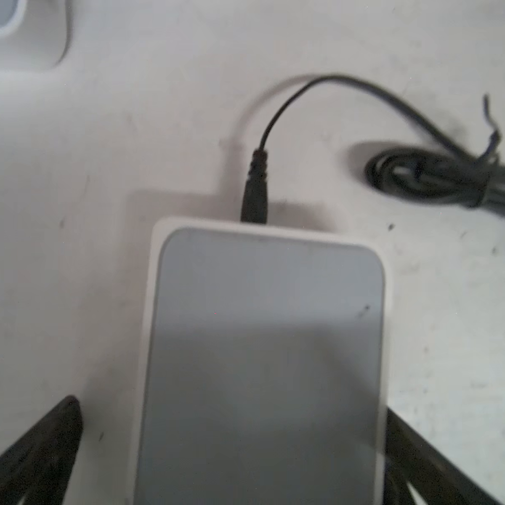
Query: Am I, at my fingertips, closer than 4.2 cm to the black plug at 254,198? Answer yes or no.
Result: No
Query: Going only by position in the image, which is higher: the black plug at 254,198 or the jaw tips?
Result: The black plug at 254,198
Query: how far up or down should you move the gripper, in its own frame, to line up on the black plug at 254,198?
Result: Up by 6.0 cm
